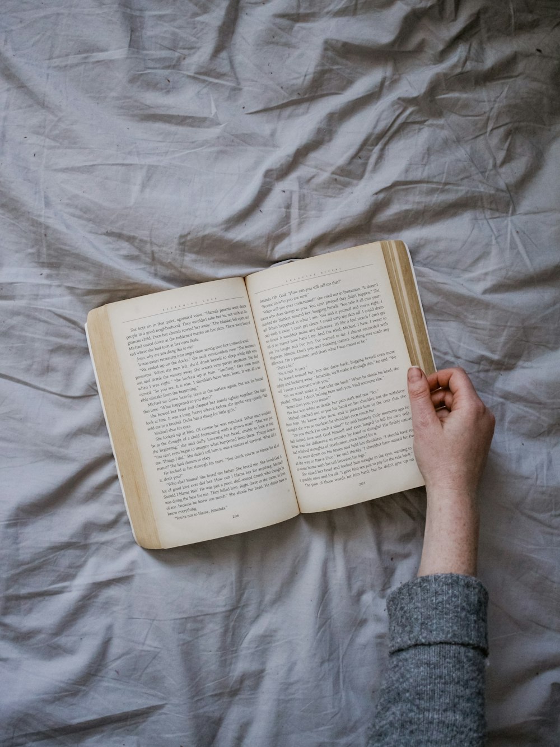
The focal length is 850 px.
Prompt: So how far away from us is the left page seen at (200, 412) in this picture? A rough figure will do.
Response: It's roughly 62 cm from the lens.

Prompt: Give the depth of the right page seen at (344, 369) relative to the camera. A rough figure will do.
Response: Roughly 63 cm from the viewpoint.

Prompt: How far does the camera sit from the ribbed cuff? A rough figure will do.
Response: About 58 cm.

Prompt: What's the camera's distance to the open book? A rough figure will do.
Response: The depth is 63 cm.

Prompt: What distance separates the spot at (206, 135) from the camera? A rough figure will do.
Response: 63 cm or so.

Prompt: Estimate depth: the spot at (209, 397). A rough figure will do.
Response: Roughly 62 cm.

